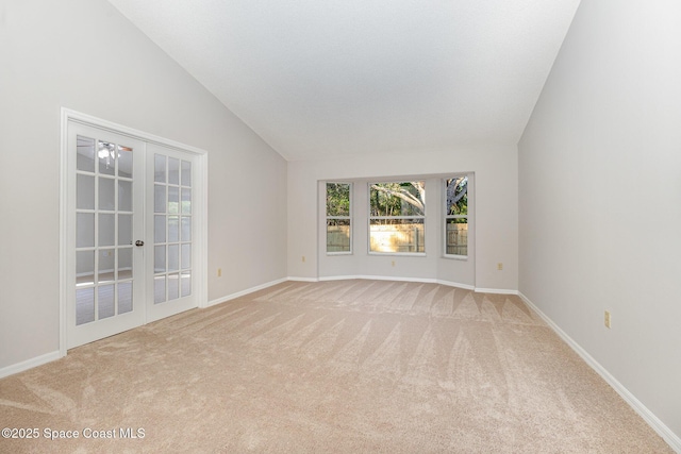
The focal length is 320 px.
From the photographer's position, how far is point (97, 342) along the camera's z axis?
2.96 meters

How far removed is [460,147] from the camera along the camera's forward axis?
17.2 ft

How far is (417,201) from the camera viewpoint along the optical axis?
252 inches

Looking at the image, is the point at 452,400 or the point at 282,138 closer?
the point at 452,400

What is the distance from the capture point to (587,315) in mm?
2537

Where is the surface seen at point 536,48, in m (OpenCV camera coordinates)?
(1.95, -1.77, 3.18)

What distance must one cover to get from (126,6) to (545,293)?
208 inches

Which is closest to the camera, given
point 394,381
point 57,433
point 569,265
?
point 57,433

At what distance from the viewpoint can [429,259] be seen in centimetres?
621

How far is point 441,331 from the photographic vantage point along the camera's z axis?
329 centimetres

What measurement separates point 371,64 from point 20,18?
300 centimetres

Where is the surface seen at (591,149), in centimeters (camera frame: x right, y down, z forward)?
(193, -60, 247)

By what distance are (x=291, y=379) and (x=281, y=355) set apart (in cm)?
44

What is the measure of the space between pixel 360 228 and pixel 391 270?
1078 millimetres

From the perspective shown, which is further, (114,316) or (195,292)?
(195,292)

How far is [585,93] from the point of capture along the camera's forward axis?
255cm

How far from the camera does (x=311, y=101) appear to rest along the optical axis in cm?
439

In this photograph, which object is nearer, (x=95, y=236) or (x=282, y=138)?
(x=95, y=236)

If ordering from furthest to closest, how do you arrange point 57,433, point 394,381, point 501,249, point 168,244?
point 501,249 → point 168,244 → point 394,381 → point 57,433

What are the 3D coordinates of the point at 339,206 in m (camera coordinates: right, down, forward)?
(-0.01, -0.42, 6.63)

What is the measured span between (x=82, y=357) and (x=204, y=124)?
2.91 meters

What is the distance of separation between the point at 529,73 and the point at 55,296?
5.06 m

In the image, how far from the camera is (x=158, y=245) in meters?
3.67
